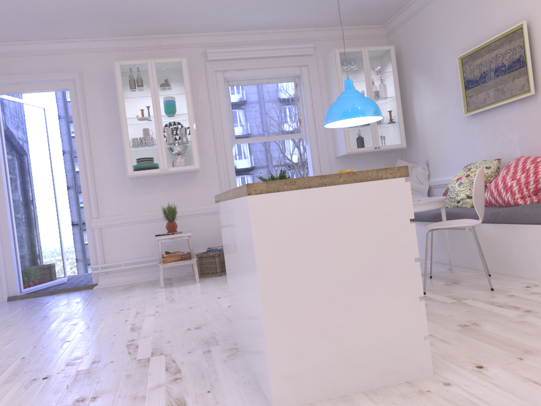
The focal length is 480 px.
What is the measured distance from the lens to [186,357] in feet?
8.42

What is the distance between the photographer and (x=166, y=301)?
4277 millimetres

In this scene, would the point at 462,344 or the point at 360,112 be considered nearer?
the point at 462,344

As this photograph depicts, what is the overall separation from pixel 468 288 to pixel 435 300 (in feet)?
1.20

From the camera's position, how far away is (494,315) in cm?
264

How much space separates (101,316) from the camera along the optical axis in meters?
3.94

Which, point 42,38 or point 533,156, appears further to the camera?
point 42,38

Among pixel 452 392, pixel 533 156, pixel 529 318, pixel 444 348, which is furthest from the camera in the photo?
pixel 533 156

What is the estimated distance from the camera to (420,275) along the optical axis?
1917 mm

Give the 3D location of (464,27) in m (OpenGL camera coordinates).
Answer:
(1.99, 1.80, -4.97)

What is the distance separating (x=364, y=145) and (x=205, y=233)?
2.26 meters

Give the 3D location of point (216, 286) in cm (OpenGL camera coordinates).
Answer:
(-53, -82, -478)

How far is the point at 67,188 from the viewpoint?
879cm

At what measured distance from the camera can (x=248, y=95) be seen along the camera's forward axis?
6286 millimetres

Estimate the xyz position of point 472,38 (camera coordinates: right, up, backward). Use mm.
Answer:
(2026, 1651, -4870)

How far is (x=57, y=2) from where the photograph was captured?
4.68 meters

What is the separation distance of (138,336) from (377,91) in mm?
4327

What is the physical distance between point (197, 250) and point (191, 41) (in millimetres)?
2585

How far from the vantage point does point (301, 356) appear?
1.81m

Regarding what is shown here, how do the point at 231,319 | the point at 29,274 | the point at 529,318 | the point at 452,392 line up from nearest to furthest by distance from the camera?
1. the point at 452,392
2. the point at 529,318
3. the point at 231,319
4. the point at 29,274

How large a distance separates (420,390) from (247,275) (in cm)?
80

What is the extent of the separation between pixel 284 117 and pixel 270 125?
0.74 feet

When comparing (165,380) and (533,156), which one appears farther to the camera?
(533,156)
